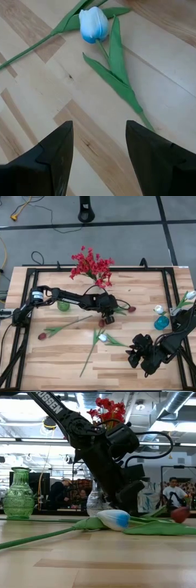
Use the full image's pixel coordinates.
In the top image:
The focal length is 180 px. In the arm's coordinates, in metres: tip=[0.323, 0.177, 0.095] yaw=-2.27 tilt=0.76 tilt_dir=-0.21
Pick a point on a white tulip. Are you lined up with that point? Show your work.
White tulip: pixel (94, 24)
Going straight down, the gripper lands at: (130, 138)
Error right in the image ≈ -0.029 m
Error up in the image ≈ 0.135 m
Image right, in the arm's axes = (cos(yaw), sin(yaw)) = (cos(-2.27), sin(-2.27)) = (-0.644, -0.765)
Image up, in the arm's axes = (-sin(yaw), cos(yaw)) = (0.765, -0.644)
Move = error right × image right + error up × image up = -0.029 × (-0.644, -0.765) + 0.135 × (0.765, -0.644) = (0.122, -0.065) m
Goal = tip + move = (0.323, 0.177) + (0.122, -0.065) = (0.445, 0.112) m
Distance to move = √(0.122² + (-0.065)²) = 0.138 m
Lined up (within 0.02 m)? 0.138 ≥ 0.02, so no
